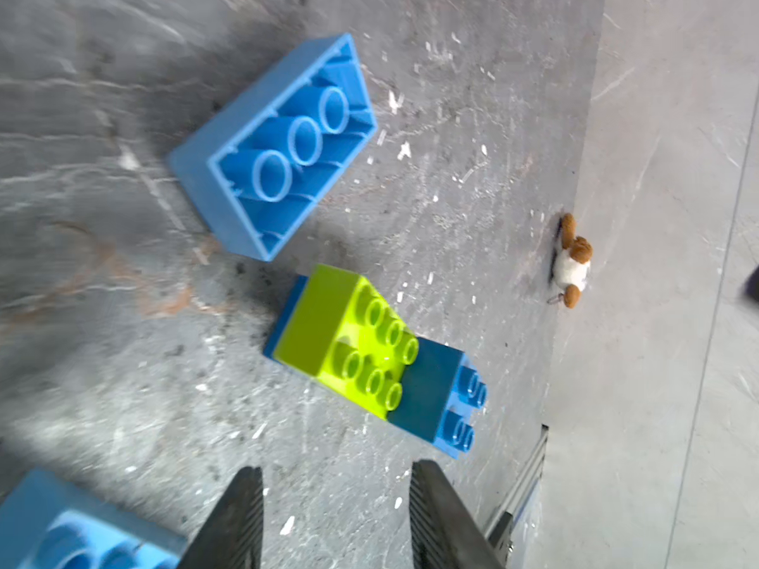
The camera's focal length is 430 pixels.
Which side of the small blue brick @ x=442, y=383 is the chunky blue plastic brick @ x=264, y=159 not on, right or left? Answer in JSON.

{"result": "right"}

Would sliding the small blue brick @ x=442, y=383 a little rightward in the image bring it nearer to the chunky blue plastic brick @ x=264, y=159? Answer in JSON.

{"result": "no"}

